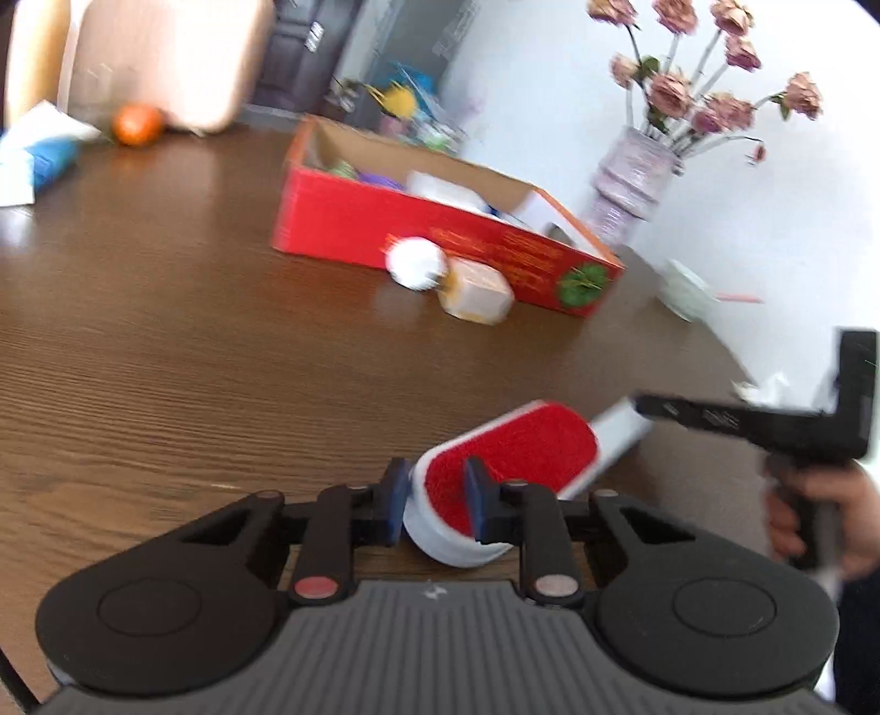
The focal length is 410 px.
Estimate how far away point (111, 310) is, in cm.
18.7
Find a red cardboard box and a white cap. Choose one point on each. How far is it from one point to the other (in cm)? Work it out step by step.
Red cardboard box: at (440, 231), depth ≈ 30.8 cm
White cap: at (416, 263), depth ≈ 30.8 cm
Gap in the image plane ≈ 3.2 cm
Depth gap = 30.8 − 30.8 = 0.0 cm
Total distance = √(gap in the image plane² + depth gap²) = √(3.2² + 0.0²) = 3.2 cm
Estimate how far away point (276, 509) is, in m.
0.087
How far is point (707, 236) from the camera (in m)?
0.696
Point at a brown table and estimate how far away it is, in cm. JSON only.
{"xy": [193, 340], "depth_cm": 20.0}
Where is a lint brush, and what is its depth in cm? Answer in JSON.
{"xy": [528, 439], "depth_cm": 19.3}
